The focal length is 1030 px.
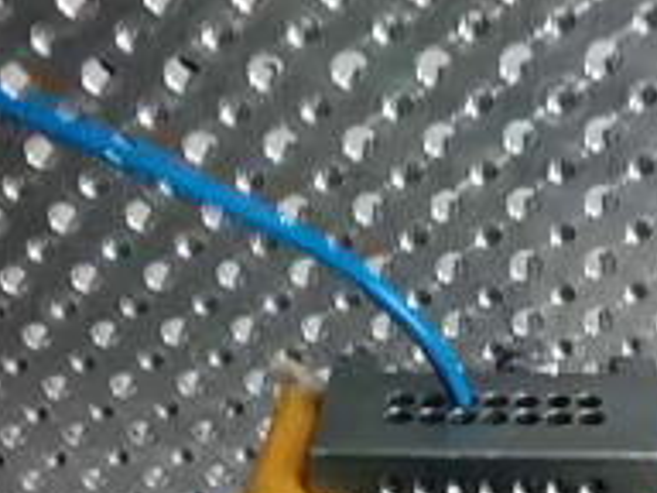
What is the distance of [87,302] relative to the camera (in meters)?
0.302

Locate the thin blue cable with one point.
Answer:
(94,145)

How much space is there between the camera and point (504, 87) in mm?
244

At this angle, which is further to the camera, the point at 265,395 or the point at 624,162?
the point at 265,395

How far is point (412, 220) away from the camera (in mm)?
270

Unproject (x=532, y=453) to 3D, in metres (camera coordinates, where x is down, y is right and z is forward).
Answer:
(0.023, 0.022, 0.111)

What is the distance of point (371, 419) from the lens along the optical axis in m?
0.119

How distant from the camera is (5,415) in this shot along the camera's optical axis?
33.2 centimetres

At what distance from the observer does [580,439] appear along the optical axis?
0.368 ft

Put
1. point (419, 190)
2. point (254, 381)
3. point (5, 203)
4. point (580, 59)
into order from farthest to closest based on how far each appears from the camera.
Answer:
1. point (254, 381)
2. point (5, 203)
3. point (419, 190)
4. point (580, 59)

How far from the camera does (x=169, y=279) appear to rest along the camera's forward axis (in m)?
0.295

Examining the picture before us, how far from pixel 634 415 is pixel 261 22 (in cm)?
15.7

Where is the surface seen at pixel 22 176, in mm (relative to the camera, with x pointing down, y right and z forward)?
(-18, -77, 281)

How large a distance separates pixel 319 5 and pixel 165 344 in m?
0.116

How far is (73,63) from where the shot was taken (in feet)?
0.848

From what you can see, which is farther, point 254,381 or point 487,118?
point 254,381

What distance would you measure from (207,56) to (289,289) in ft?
0.229

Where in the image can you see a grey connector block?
[497, 446]

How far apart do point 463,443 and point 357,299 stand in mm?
180
